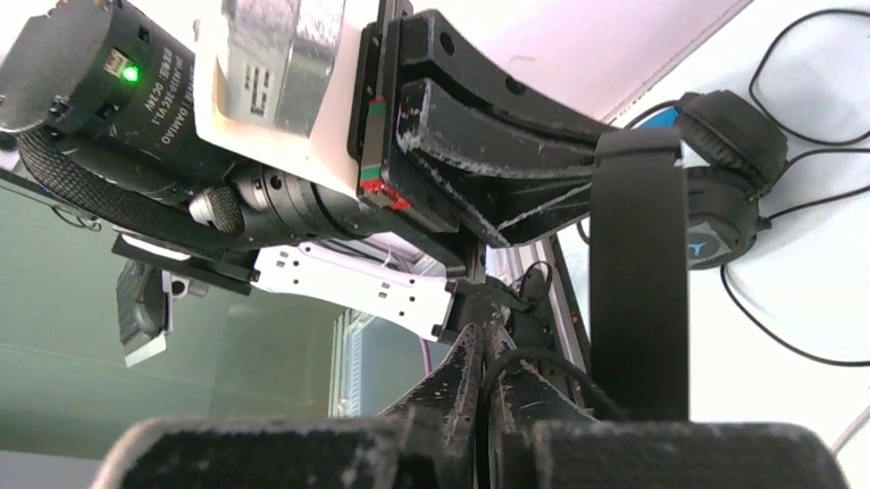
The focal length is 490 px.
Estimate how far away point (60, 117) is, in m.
0.144
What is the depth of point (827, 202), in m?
0.407
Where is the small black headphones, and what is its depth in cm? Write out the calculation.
Pixel: (737, 141)
Opposite edges: (727, 92), (743, 253)
Apparent size = √((743 - 727)² + (253 - 92)²) = 162 px
Real size ≈ 13.7 cm
Distance = focal length · real size / apparent size = 490 · 13.7 / 162 = 41.4 cm
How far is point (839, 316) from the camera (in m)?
0.373
